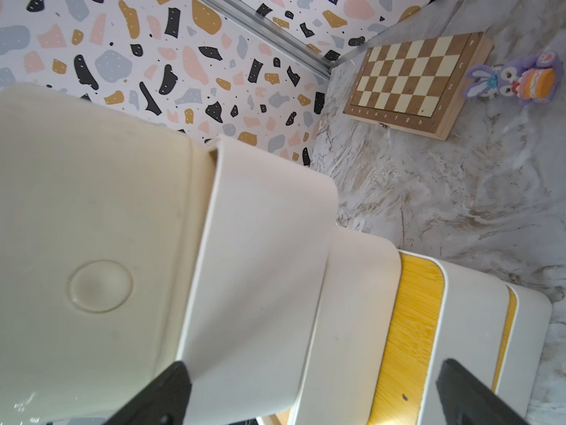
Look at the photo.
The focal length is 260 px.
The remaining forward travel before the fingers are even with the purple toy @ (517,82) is 0.24 m.
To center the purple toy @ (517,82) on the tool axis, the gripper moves 0.21 m to the right and 0.10 m up.
